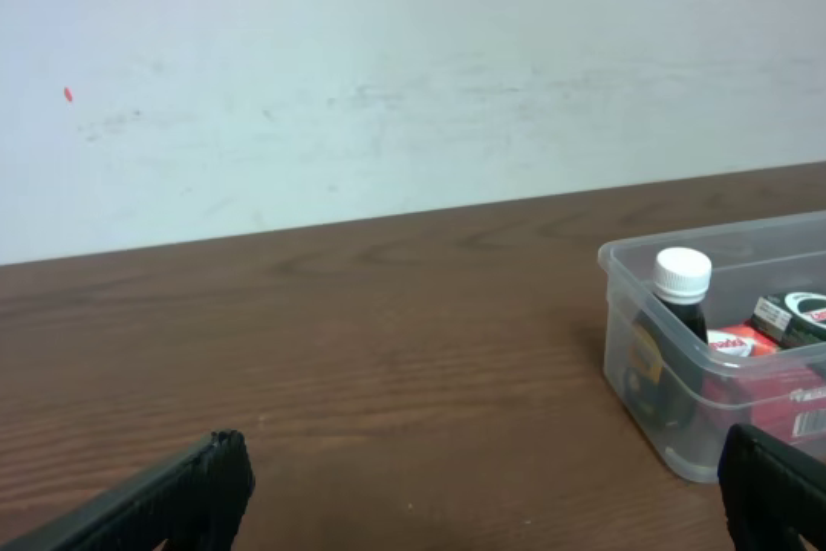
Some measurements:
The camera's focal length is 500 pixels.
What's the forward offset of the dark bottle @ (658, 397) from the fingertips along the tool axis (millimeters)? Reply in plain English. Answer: The along-axis distance from the fingertips to the dark bottle @ (658, 397) works out to 155 mm.
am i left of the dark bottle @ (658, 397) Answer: Yes.
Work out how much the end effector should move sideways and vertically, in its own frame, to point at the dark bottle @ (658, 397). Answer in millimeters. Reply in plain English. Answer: Aligning the claw with the dark bottle @ (658, 397) in the end effector's frame takes 108 mm to the right and 116 mm down.
